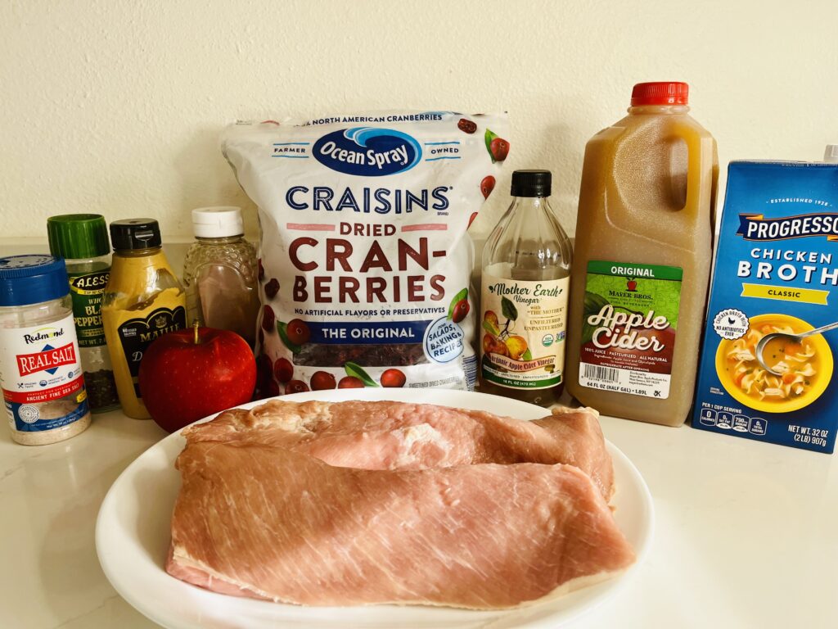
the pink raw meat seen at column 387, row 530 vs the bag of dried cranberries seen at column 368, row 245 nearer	The pink raw meat.
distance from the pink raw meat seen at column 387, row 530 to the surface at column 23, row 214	45.5 centimeters.
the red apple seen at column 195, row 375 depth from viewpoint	59.9 centimeters.
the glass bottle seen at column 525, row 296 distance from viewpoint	62.9 centimeters.
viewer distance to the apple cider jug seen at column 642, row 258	61.0 centimeters.
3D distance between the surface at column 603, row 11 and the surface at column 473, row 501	41.1 centimeters.
